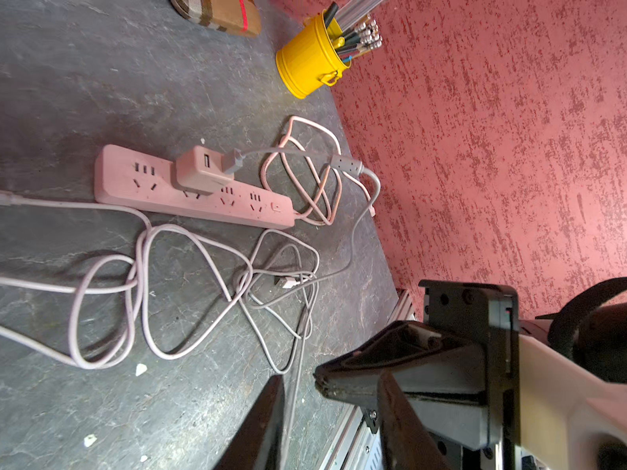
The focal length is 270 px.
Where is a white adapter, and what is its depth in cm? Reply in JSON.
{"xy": [200, 165], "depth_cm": 23.7}
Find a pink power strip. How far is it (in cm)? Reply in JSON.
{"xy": [134, 176], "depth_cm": 23.1}
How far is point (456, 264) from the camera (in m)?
0.738
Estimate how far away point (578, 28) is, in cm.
52.7
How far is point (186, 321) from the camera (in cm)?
26.5
